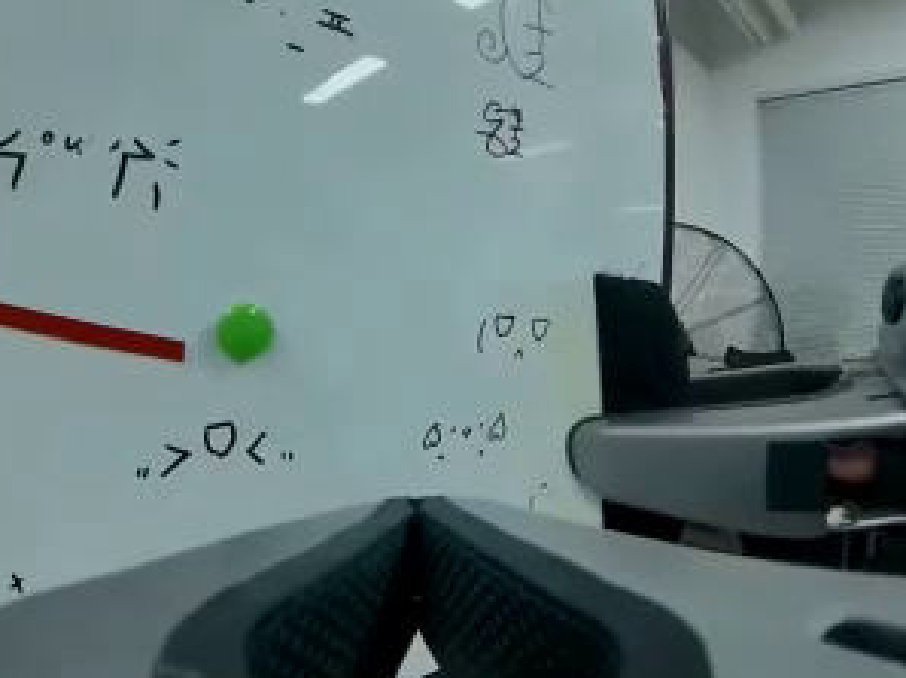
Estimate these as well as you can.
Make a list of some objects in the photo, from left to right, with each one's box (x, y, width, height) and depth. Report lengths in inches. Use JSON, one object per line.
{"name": "green round magnet", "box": [216, 301, 58, 64], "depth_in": 9.0}
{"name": "electric fan", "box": [669, 222, 115, 140], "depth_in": 52.6}

